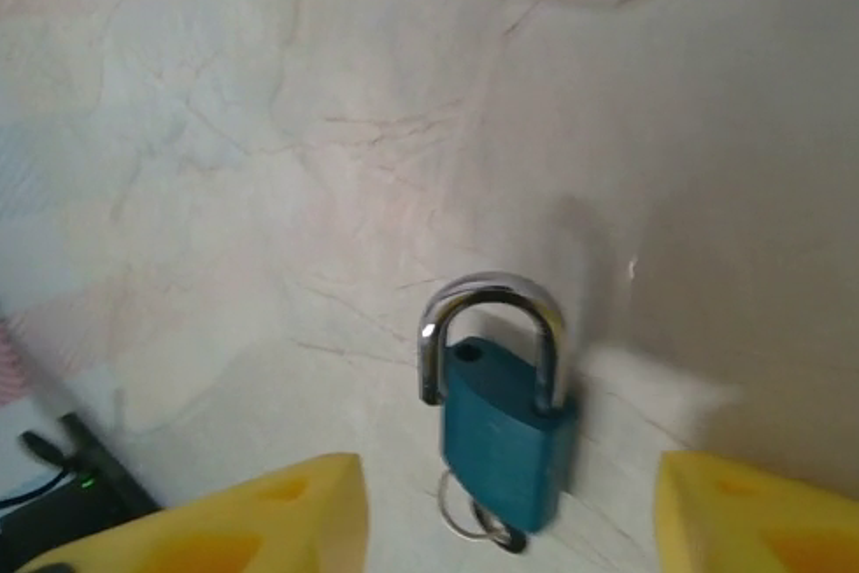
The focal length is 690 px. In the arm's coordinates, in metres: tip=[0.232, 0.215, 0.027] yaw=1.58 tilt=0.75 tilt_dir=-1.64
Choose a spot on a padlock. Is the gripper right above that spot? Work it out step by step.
Padlock: at (505, 428)
Going straight down, the gripper lands at: (576, 432)
Offset right in the picture ≈ -0.010 m
Offset up in the picture ≈ -0.002 m
Picture right, in the arm's axes = (cos(yaw), sin(yaw)) = (cos(1.58), sin(1.58)) = (-0.009, 1.000)
Picture up, in the arm's axes = (-sin(yaw), cos(yaw)) = (-1.000, -0.009)
Move = offset right × picture right + offset up × picture up = -0.010 × (-0.009, 1.000) + (-0.002) × (-1.000, -0.009) = (0.002, -0.010) m
Goal = tip + move = (0.232, 0.215) + (0.002, -0.010) = (0.234, 0.205) m
Distance to move = √(0.002² + (-0.010)²) = 0.010 m
Lined up (within 0.02 m)? 0.010 < 0.02, so yes
